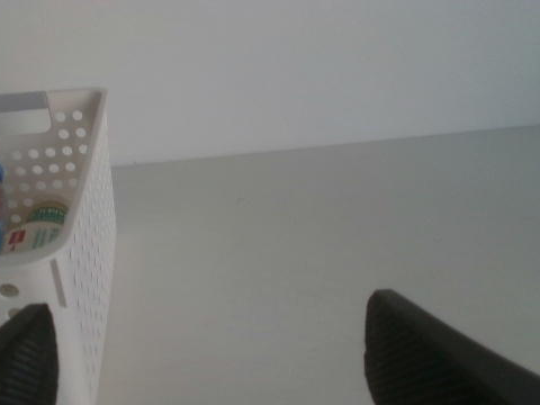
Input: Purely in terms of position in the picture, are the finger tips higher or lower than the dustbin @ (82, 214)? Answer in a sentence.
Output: The finger tips are lower in the picture.
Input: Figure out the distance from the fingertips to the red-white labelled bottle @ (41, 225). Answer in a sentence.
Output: Measured at the fingertips, my distance to the red-white labelled bottle @ (41, 225) is 0.345m.
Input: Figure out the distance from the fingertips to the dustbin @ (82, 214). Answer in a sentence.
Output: Measured at the fingertips, my distance to the dustbin @ (82, 214) is 0.184m.
